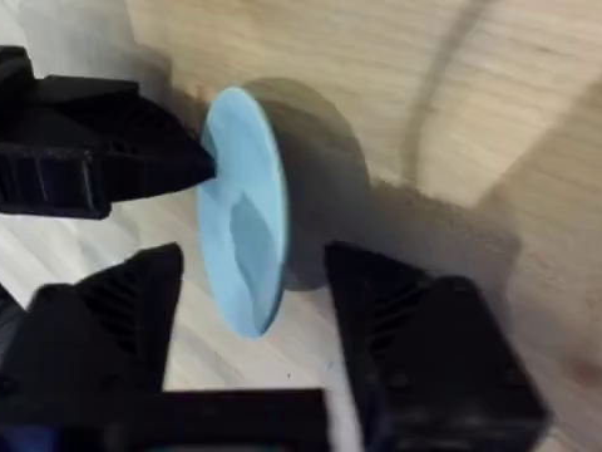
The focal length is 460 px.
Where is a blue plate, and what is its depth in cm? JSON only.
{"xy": [242, 205], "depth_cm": 21.3}
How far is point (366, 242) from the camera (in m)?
0.20
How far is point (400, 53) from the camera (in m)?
0.17
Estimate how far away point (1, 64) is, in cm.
22.6
